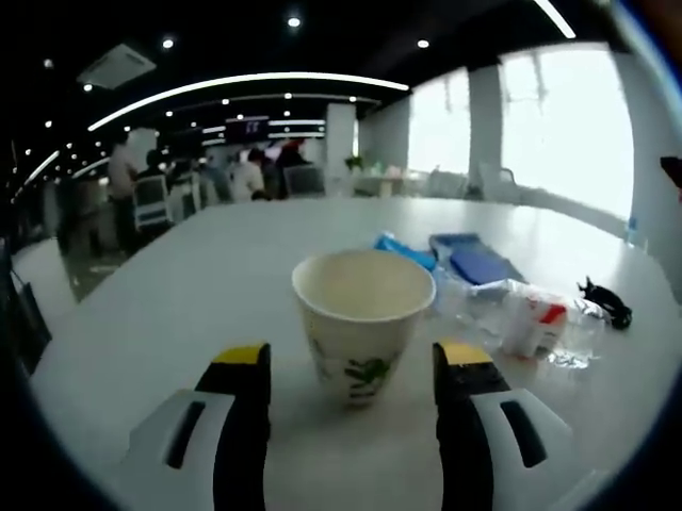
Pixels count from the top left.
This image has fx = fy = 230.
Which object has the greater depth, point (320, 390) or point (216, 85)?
point (216, 85)
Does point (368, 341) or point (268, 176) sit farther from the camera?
point (268, 176)
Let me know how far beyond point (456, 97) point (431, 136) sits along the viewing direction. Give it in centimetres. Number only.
82
